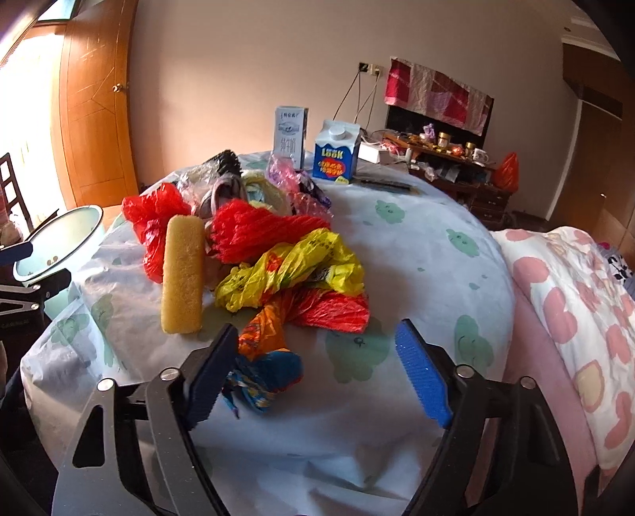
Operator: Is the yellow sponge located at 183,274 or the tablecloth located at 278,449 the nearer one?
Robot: the tablecloth
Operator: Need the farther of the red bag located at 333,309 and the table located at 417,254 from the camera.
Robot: the table
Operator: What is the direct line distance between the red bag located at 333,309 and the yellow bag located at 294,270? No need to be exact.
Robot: 38 mm
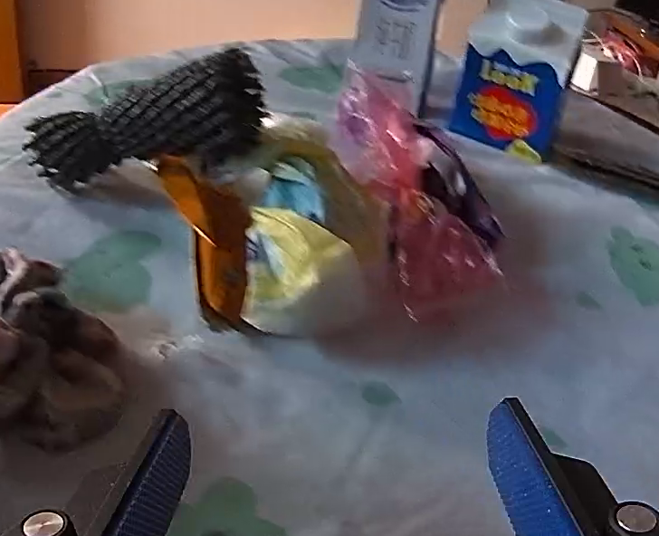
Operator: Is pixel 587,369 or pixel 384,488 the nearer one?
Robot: pixel 384,488
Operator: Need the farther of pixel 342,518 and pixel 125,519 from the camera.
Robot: pixel 342,518
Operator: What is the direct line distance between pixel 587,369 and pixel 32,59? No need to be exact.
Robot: 2096 mm
